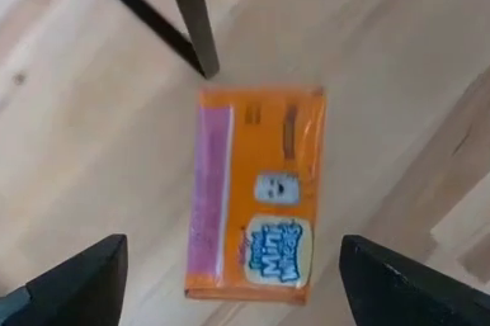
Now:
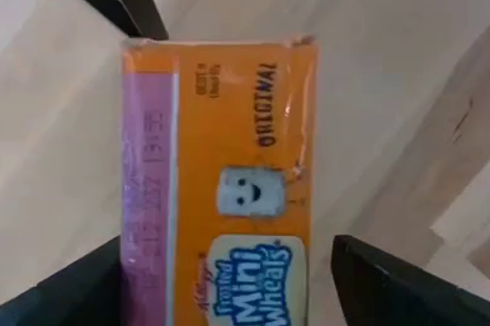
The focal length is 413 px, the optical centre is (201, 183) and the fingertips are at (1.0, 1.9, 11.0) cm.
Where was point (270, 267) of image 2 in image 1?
[287, 238]
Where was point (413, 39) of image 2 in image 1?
[421, 73]
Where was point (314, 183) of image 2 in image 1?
[321, 185]
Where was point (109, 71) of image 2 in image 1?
[170, 87]
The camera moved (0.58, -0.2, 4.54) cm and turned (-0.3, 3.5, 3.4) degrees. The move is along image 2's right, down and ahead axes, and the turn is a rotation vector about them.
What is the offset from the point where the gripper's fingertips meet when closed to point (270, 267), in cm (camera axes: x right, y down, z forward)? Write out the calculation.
In image 1: (287, 238)
Lens distortion: small
With the camera's turn undone = (287, 238) rotated by (0.3, -3.5, -3.4) degrees = (264, 231)
Parallax in y = 231 - 267 = -36 px
Pixels from centre = 231 - 183 = 48 px
Depth = (focal length * move down - pixels from centre * move ahead) / parallax = (413 * (-0.2) - 48 * 4.54) / (-36) = (-82.6 - 217.92) / (-36) = -300.52 / (-36) = 8.3 cm
Right of the camera = (x - centre x) * depth / focal length = (270 - 201) * 8.3 / 413 = 1.4 cm
Down from the camera = (y - centre y) * depth / focal length = (267 - 183) * 8.3 / 413 = 1.7 cm
Offset = (right, down, depth) - fingertips = (1.4, 1.7, 8.3) - (1.0, 1.9, 11.0) = (0.4, -0.2, -2.7) cm
Between the fingers? maybe
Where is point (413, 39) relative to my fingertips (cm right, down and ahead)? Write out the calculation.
In image 1: (421, 73)
Lens distortion: small
With the camera's turn undone = (421, 73) rotated by (0.3, -3.5, -3.4) degrees = (383, 62)
Parallax in x = 383 - 413 = -30 px
Pixels from centre = 383 - 201 = 182 px
Depth = (focal length * move right - pixels from centre * move ahead) / parallax = (413 * 0.58 - 182 * 4.54) / (-30) = (239.54 - 826.28) / (-30) = -586.74 / (-30) = 19.6 cm
Right of the camera = (x - centre x) * depth / focal length = (413 - 201) * 19.6 / 413 = 10.1 cm
Down from the camera = (y - centre y) * depth / focal length = (39 - 183) * 19.6 / 413 = -6.8 cm
Offset = (right, down, depth) - fingertips = (10.1, -6.8, 19.6) - (1.0, 1.9, 11.0) = (9.1, -8.7, 8.6) cm
Between the fingers? no
